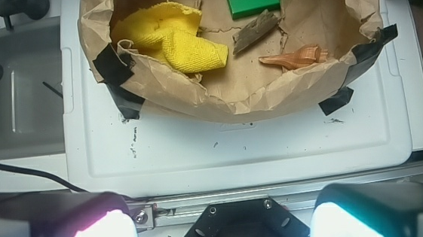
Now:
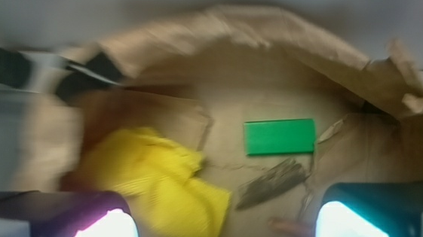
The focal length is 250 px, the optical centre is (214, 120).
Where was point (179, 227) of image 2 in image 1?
[196, 58]
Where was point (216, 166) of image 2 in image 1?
[213, 31]
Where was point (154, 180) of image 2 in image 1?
[171, 31]
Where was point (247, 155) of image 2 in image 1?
[233, 17]
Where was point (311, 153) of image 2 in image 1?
[279, 5]
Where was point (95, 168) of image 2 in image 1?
[126, 29]
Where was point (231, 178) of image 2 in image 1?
[225, 37]
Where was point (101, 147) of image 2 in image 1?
[127, 19]
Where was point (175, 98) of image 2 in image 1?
out of view
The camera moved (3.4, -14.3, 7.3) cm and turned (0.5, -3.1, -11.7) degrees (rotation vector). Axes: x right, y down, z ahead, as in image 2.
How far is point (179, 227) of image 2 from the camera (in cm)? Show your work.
Same point in image 1: (196, 58)
Lens distortion: small
Corrected for the turn = (196, 58) rotated by (-0.5, 3.1, 11.7) degrees = (222, 59)
Disparity in y = 59 - 227 = -168 px
Pixels from centre = 59 - 120 = -61 px
Depth = (focal length * move down - pixels from centre * move ahead) / disparity = (250 * (-14.3) - (-61) * 7.3) / (-168) = (-3575 - (-445.3)) / (-168) = -3129.7 / (-168) = 18.6 cm
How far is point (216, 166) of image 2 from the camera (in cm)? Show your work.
Same point in image 1: (213, 31)
Lens distortion: small
Corrected for the turn = (213, 31) rotated by (-0.5, 3.1, 11.7) degrees = (244, 36)
Disparity in y = 36 - 166 = -130 px
Pixels from centre = 36 - 120 = -84 px
Depth = (focal length * move down - pixels from centre * move ahead) / disparity = (250 * (-14.3) - (-84) * 7.3) / (-130) = (-3575 - (-613.2)) / (-130) = -2961.8 / (-130) = 22.8 cm
